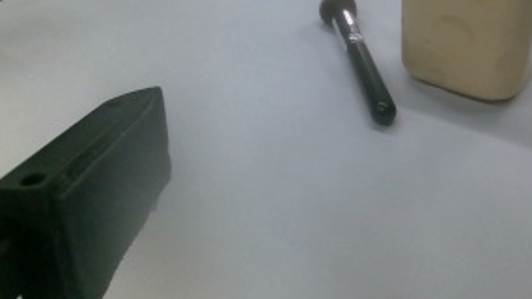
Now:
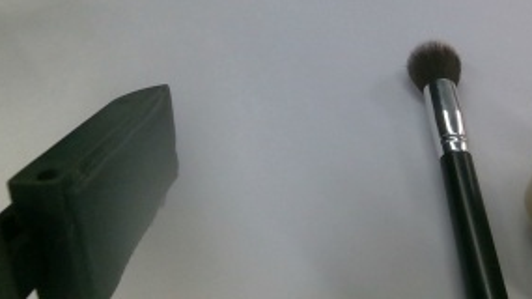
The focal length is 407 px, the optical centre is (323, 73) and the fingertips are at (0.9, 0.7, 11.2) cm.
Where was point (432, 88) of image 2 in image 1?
[336, 18]
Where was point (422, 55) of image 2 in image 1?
[327, 0]
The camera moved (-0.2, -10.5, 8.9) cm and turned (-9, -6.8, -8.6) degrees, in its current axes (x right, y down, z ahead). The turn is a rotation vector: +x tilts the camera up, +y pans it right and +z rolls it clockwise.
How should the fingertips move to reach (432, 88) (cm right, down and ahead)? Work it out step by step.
Same point in image 1: (336, 18)
Lens distortion: small
With the camera's turn undone = (336, 18) rotated by (9, 6.8, 8.6) degrees = (399, -44)
Disparity in y = -44 - 88 = -132 px
Pixels from centre = -44 - 73 = -117 px
Depth = (focal length × move down - pixels from centre × move ahead) / disparity = (407 × (-10.5) - (-117) × 8.9) / (-132) = (-4273.5 - (-1041.3)) / (-132) = -3232.2 / (-132) = 24.5 cm
Right of the camera = (x - centre x) × depth / focal length = (432 - 323) × 24.5 / 407 = 6.6 cm
Down from the camera = (y - centre y) × depth / focal length = (88 - 73) × 24.5 / 407 = 0.9 cm
From the fingertips = (right, down, depth) - fingertips = (6.6, 0.9, 24.5) - (0.9, 0.7, 11.2) = (5.7, 0.2, 13.3) cm
Would the fingertips close on that exact spot? no
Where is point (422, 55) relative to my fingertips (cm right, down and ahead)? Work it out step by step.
Same point in image 1: (327, 0)
Lens distortion: small
With the camera's turn undone = (327, 0) rotated by (9, 6.8, 8.6) degrees = (393, -64)
Disparity in y = -64 - 55 = -119 px
Pixels from centre = -64 - 73 = -137 px
Depth = (focal length × move down - pixels from centre × move ahead) / disparity = (407 × (-10.5) - (-137) × 8.9) / (-119) = (-4273.5 - (-1219.3)) / (-119) = -3054.2 / (-119) = 25.7 cm
Right of the camera = (x - centre x) × depth / focal length = (422 - 323) × 25.7 / 407 = 6.3 cm
Down from the camera = (y - centre y) × depth / focal length = (55 - 73) × 25.7 / 407 = -1.1 cm
From the fingertips = (right, down, depth) - fingertips = (6.3, -1.1, 25.7) - (0.9, 0.7, 11.2) = (5.4, -1.8, 14.5) cm
Would the fingertips close on that exact spot? no
